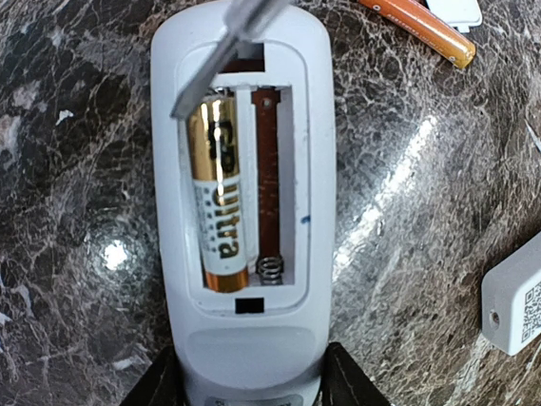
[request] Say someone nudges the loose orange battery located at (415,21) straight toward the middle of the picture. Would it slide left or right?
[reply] left
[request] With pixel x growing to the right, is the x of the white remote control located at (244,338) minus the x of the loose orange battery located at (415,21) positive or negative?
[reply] negative
